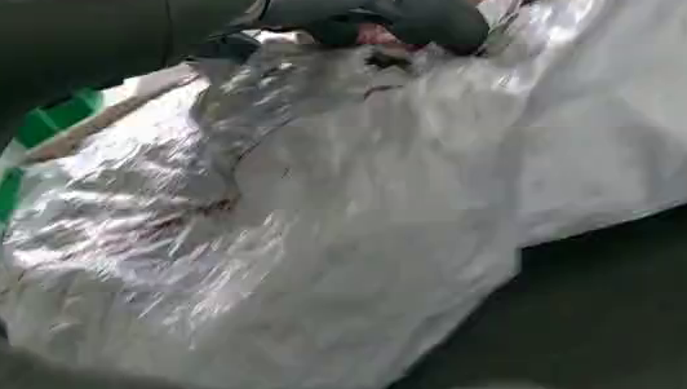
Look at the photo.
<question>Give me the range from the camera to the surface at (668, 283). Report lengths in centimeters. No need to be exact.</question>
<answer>roughly 13 centimeters</answer>
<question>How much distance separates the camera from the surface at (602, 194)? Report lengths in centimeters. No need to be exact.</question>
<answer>roughly 14 centimeters</answer>
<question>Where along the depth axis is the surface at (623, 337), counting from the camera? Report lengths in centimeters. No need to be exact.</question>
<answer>roughly 12 centimeters</answer>
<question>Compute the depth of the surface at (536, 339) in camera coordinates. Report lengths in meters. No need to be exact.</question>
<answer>roughly 0.13 meters</answer>
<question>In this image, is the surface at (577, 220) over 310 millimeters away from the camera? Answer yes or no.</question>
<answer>no</answer>
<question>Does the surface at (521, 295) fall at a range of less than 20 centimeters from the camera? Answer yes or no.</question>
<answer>yes</answer>
